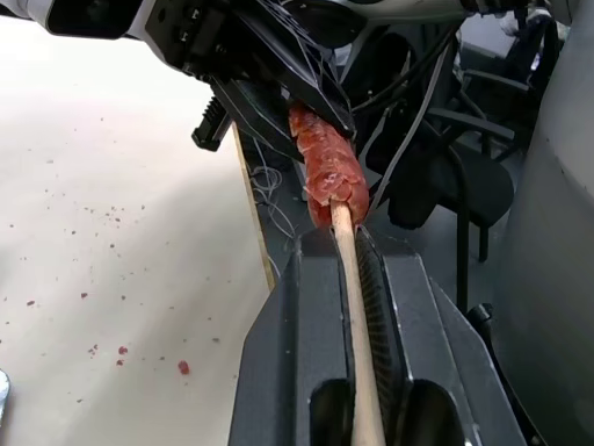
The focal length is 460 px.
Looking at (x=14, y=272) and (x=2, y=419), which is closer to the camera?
(x=2, y=419)

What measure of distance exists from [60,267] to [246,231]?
143 mm

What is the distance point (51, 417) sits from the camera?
236 mm

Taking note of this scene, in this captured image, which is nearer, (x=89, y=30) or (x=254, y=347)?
(x=254, y=347)

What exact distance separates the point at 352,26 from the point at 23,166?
0.293 meters

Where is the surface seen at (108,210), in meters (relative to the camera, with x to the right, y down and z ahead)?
(-0.149, -0.010, 0.367)

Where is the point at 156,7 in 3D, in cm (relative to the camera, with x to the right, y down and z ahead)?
(-5.6, -8.6, 18.2)

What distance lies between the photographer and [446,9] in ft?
1.078

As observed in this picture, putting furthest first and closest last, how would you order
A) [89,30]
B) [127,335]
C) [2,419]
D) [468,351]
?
1. [127,335]
2. [2,419]
3. [89,30]
4. [468,351]

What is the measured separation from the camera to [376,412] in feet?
0.217

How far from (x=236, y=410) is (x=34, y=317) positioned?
267mm

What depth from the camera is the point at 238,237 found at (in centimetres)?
38.4

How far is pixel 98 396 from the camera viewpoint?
25.2 cm

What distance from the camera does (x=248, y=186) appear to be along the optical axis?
1.459 ft

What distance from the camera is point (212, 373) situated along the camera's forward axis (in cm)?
28.2

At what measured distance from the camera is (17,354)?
25.8 cm

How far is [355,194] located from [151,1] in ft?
0.402

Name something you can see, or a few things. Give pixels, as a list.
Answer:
- sausage (325,164)
- wooden skewer (356,317)
